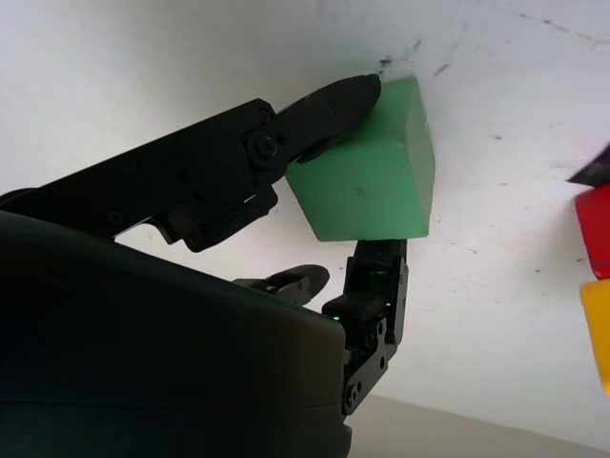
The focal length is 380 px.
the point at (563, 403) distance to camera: 0.512 m
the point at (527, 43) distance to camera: 0.137 m
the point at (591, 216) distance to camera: 0.179 m
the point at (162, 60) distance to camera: 0.176 m
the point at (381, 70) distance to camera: 0.158 m
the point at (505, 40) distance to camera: 0.138 m
